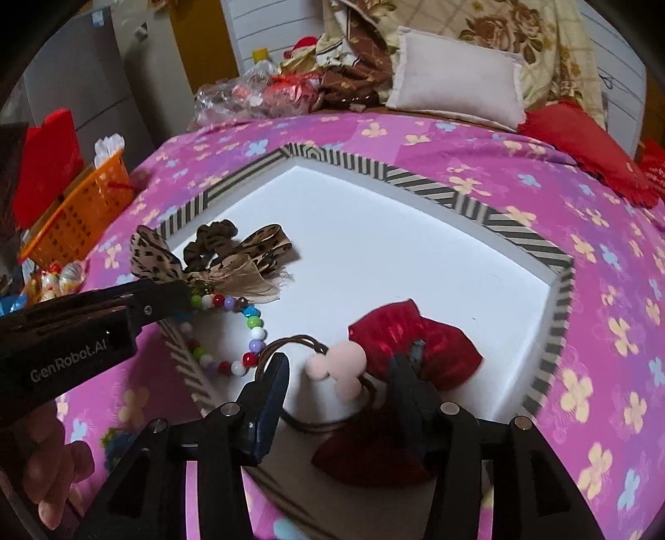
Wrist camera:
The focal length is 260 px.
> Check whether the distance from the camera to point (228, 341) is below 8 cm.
nope
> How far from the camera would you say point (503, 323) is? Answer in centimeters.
14.6 cm
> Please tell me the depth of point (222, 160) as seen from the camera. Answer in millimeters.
388 mm
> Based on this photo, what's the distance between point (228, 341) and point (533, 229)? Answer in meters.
0.296 m
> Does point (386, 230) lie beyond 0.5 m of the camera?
nope
